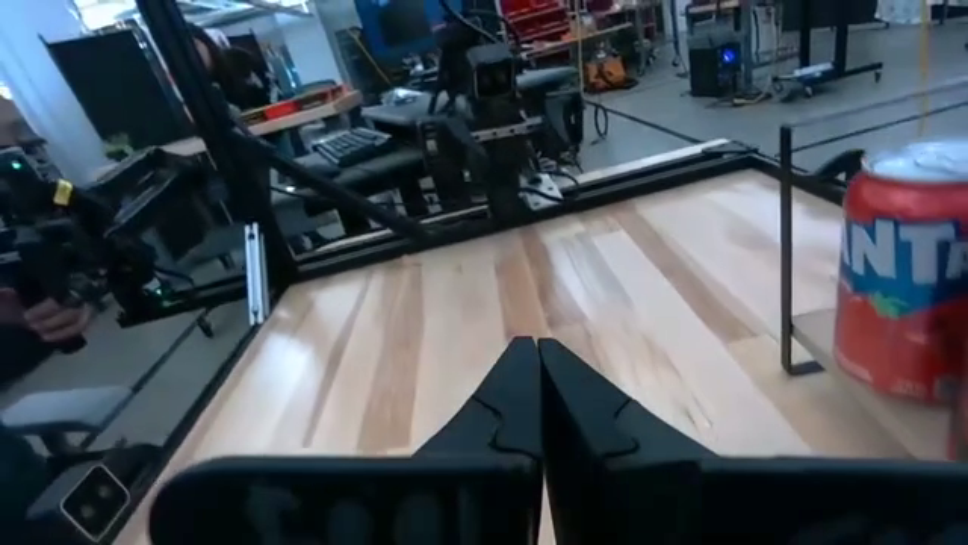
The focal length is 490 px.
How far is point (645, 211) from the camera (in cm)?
67.9
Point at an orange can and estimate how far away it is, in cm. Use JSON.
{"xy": [909, 273], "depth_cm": 22.0}
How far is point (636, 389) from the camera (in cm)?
37.4
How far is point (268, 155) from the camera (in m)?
0.682
